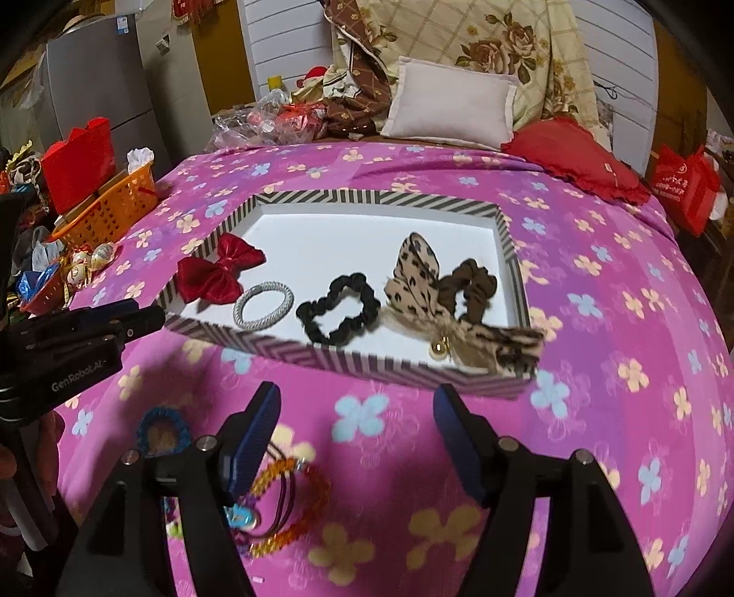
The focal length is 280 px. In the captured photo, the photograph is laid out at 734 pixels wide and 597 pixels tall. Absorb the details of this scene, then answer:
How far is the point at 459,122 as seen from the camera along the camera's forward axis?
0.641 metres

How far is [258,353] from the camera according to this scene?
8.35 inches

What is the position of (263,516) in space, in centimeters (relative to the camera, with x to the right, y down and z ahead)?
(-5.7, 12.7, 13.6)

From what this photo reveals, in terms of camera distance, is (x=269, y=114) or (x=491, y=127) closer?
(x=491, y=127)

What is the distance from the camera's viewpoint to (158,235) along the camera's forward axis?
0.397 metres

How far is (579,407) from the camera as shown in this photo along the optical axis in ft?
0.505

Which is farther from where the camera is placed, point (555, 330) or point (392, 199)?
point (392, 199)

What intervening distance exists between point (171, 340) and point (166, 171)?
1462 mm

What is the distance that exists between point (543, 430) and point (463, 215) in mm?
251

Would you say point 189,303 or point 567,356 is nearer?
point 567,356

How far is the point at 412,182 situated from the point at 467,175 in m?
0.113

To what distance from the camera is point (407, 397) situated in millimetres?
185

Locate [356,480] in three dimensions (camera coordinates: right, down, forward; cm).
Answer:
(0.1, 10.2, 15.1)

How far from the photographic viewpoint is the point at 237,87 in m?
0.945

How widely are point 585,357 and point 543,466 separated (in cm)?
18.1

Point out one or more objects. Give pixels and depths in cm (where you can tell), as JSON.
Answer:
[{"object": "brown ruffled scrunchie", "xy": [472, 285], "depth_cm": 21.1}, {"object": "blue crocheted ring tie", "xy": [160, 436]}, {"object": "small gold bell", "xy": [439, 349], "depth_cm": 19.6}]

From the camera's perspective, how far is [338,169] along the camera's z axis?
0.449 meters

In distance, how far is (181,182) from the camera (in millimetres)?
606
